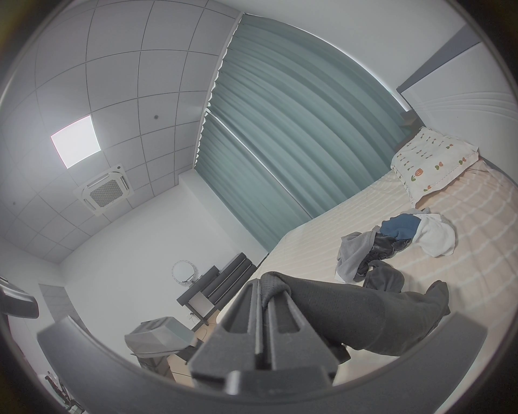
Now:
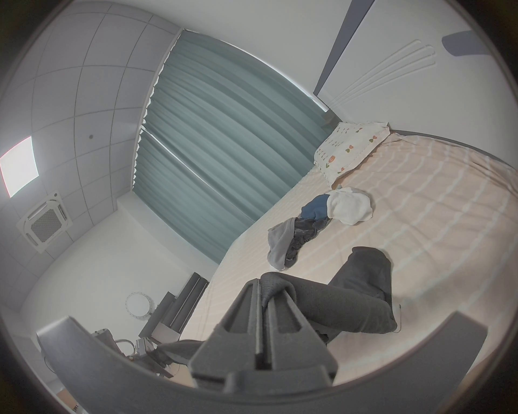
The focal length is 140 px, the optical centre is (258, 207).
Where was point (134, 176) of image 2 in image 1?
[197, 156]
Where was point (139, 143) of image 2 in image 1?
[204, 125]
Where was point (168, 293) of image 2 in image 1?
[214, 266]
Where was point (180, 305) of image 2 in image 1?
[221, 280]
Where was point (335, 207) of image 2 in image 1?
[424, 235]
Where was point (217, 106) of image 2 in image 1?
[287, 92]
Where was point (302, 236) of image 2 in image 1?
[378, 253]
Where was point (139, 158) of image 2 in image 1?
[203, 139]
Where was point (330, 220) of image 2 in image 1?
[411, 243]
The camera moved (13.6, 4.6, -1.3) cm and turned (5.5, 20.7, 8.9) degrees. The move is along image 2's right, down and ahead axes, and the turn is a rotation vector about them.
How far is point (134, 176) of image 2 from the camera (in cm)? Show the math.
In image 1: (197, 156)
Lens distortion: too large to triangulate
Depth ≈ 239.7 cm
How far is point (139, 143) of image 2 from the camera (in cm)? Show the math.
In image 1: (204, 125)
Lens distortion: too large to triangulate
Depth ≈ 195.1 cm
